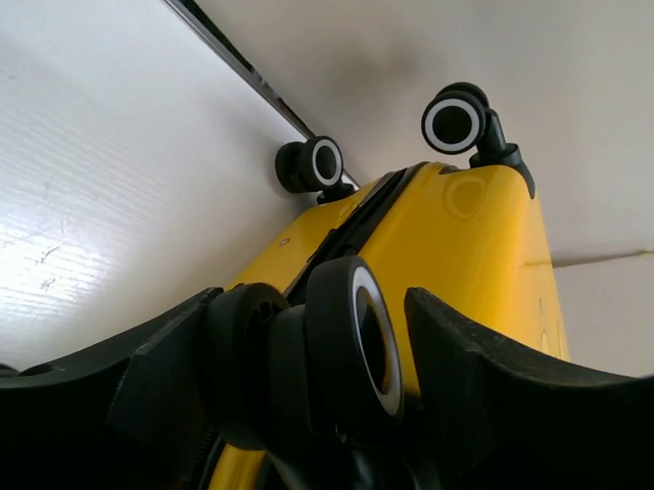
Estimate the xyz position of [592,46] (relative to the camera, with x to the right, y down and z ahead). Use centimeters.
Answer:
(23.1, -18.0, 34.8)

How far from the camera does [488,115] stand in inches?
12.35

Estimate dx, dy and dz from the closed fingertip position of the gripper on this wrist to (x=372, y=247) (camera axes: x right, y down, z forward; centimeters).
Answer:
(3.2, -1.8, 9.8)

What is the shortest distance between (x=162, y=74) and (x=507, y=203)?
0.269 meters

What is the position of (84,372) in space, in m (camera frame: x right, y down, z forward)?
(-0.044, 0.022, 0.071)

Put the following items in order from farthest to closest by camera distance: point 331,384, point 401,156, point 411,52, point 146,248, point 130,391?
point 401,156 > point 411,52 > point 146,248 > point 331,384 > point 130,391

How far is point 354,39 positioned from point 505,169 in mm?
185

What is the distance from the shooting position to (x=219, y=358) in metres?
0.110

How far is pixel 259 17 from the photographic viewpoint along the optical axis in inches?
13.93

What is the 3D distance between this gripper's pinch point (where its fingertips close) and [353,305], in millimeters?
39

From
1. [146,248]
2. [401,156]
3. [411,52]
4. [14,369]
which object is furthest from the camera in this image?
[401,156]

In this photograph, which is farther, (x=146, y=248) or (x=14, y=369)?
(x=146, y=248)

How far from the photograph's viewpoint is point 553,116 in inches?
17.12

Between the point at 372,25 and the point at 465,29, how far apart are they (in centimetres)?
8.1

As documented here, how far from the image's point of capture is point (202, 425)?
0.123 meters

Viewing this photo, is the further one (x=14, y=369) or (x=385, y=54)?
(x=385, y=54)

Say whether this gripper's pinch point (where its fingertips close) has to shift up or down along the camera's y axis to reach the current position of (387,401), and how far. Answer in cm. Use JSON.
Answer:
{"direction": "down", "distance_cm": 2.7}

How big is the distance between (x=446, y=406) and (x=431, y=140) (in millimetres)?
276

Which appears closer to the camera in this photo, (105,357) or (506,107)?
(105,357)

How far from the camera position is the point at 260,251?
1.225 ft

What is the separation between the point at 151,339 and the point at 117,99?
23.8 centimetres

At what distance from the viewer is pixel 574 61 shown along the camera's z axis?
36.4 centimetres

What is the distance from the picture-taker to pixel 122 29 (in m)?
0.277

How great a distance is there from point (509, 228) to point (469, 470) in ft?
0.619

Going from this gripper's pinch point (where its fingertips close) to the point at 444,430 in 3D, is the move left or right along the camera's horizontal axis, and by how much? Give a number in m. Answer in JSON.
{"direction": "right", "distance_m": 0.035}

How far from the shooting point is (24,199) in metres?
0.216

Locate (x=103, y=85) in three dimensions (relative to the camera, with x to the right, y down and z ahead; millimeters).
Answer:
(-149, -109, 261)
